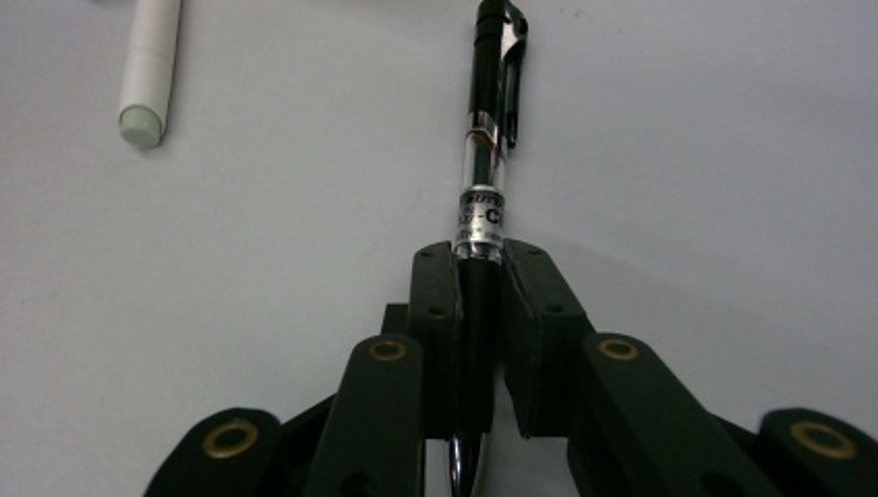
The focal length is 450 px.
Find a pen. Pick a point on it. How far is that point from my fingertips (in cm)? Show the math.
Where the fingertips would meet: at (473, 282), depth ≈ 11.2 cm
Pen: at (502, 25), depth ≈ 12.4 cm
Forward = object depth - fingertip depth = 12.4 - 11.2 = 1.2 cm
Right of the fingertips ≈ 0.9 cm
Down from the fingertips ≈ -7.0 cm
Distance = sqrt(forward^2 + right^2 + down^2) = sqrt(1.2^2 + 0.9^2 + (-7.0)^2) = 7.2 cm
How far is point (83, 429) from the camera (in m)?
0.110
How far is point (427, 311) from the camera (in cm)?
7.6
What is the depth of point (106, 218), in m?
0.133
